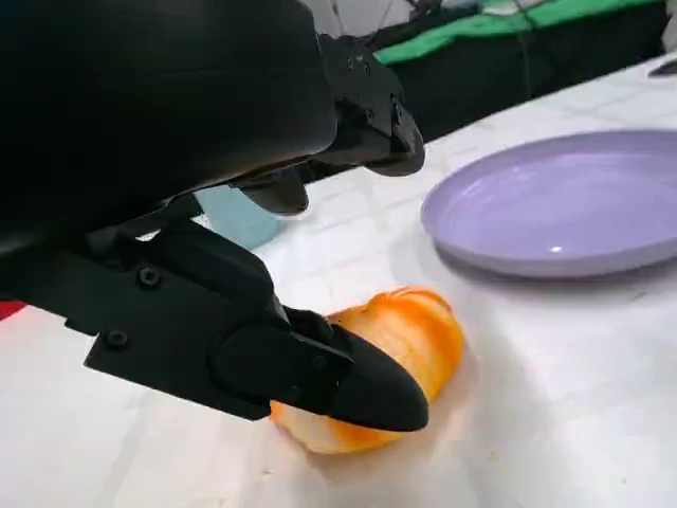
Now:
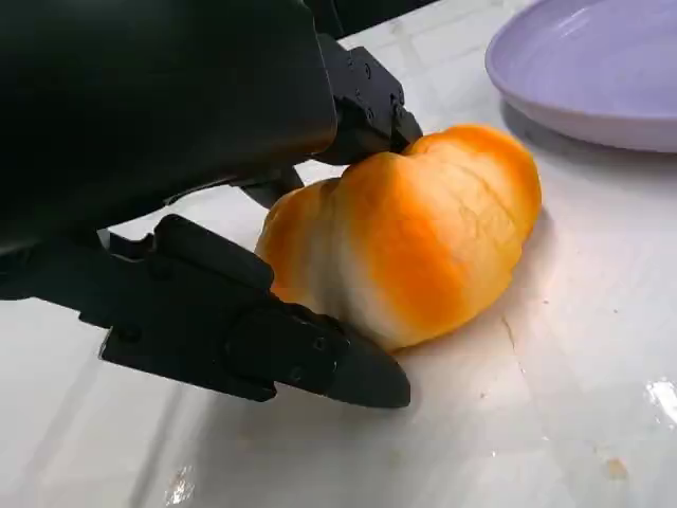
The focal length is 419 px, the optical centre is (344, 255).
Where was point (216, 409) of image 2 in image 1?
[241, 458]
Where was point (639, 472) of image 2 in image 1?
[505, 461]
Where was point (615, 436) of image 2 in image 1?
[494, 445]
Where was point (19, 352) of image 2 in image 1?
[57, 435]
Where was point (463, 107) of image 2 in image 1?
[409, 242]
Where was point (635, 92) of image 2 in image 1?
[514, 238]
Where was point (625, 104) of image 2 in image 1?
[509, 246]
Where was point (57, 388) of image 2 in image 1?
[102, 459]
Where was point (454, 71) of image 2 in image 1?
[402, 214]
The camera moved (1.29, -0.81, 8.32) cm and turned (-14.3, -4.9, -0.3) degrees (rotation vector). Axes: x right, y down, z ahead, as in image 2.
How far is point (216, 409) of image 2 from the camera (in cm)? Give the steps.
In image 1: (241, 458)
Lens distortion: small
Corrected for the turn = (241, 458) rotated by (14.3, 4.9, 0.3) degrees = (284, 338)
Parallax in y = 338 − 409 = -71 px
Pixels from centre = 338 − 255 = 83 px
Depth = (focal length × move down − pixels from centre × move ahead) / parallax = (419 × (-0.81) − 83 × 8.32) / (-71) = (-339.39 − 690.56) / (-71) = -1029.95 / (-71) = 14.5 cm
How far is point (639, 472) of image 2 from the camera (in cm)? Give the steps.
In image 1: (505, 461)
Lens distortion: small
Corrected for the turn = (505, 461) rotated by (14.3, 4.9, 0.3) degrees = (531, 349)
Parallax in y = 349 − 472 = -123 px
Pixels from centre = 349 − 255 = 94 px
Depth = (focal length × move down − pixels from centre × move ahead) / parallax = (419 × (-0.81) − 94 × 8.32) / (-123) = (-339.39 − 782.08) / (-123) = -1121.47 / (-123) = 9.1 cm
